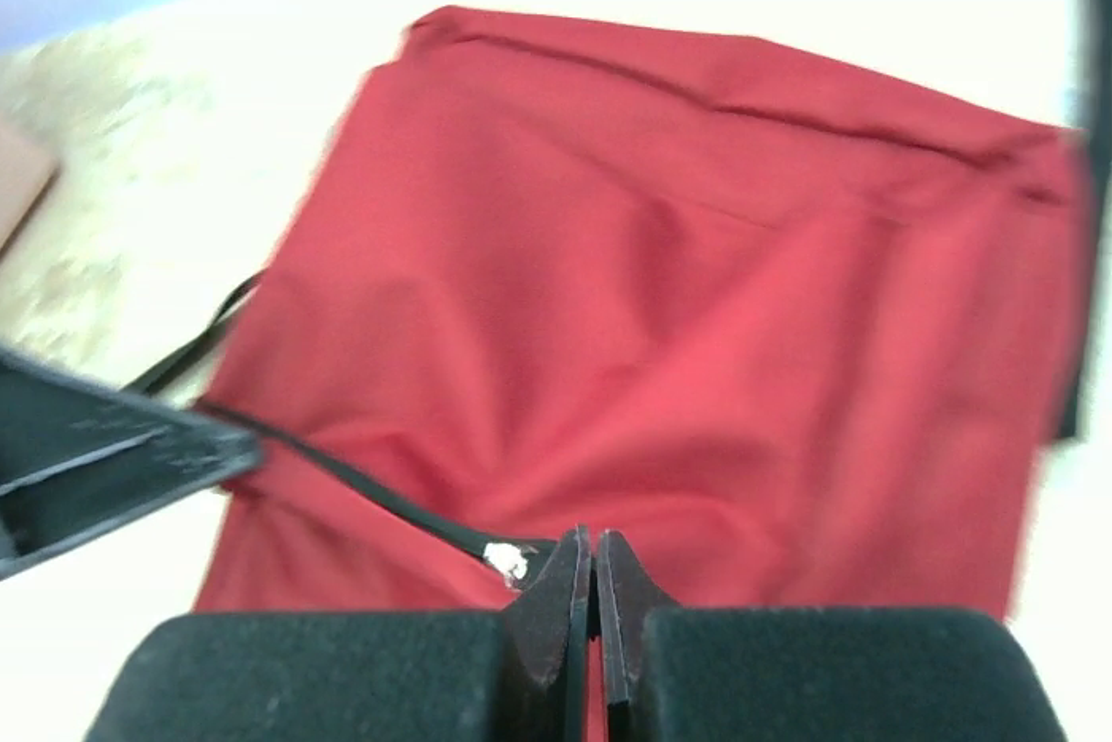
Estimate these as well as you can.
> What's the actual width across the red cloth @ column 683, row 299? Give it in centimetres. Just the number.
27.5
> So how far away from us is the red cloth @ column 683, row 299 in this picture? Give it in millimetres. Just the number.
250
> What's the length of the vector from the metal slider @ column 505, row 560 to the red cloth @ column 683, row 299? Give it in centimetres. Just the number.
11.1
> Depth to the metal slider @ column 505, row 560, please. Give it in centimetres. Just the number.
19.9
